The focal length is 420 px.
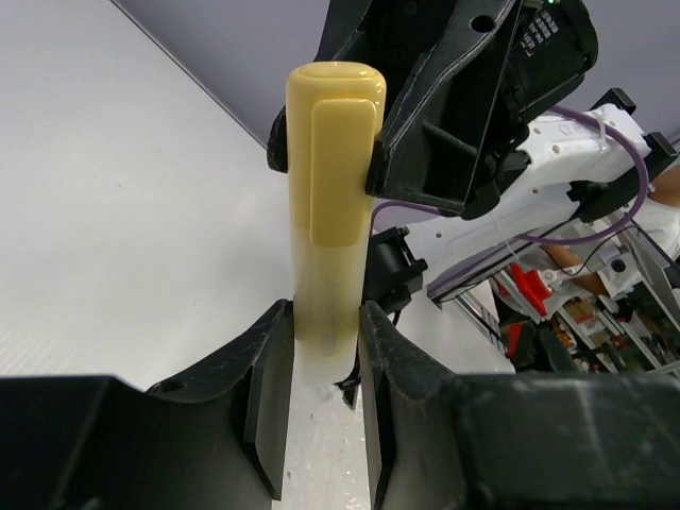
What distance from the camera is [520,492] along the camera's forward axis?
29 millimetres

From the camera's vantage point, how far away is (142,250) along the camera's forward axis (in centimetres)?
39.4

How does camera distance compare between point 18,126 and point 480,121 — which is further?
point 18,126

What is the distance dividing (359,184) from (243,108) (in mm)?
668

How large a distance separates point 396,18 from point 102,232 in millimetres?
322

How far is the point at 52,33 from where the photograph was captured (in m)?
0.460

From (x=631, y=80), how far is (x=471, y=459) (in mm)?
774

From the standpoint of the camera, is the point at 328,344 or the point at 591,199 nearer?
the point at 328,344

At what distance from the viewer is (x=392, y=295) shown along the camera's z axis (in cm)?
46.0

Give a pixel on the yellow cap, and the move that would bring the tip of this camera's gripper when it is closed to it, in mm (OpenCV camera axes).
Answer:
[332, 159], offset (3, -43, -41)

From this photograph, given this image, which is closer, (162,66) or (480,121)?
(480,121)

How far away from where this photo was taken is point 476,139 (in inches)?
6.33

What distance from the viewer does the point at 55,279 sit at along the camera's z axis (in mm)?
317

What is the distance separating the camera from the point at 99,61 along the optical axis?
49.3 centimetres

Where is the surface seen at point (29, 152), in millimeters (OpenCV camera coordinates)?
(-274, -95, 359)

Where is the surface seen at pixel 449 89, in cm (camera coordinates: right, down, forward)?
(3.8, -6.1, 14.7)

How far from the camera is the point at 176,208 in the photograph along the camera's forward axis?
459mm

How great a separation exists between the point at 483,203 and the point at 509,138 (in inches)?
1.84
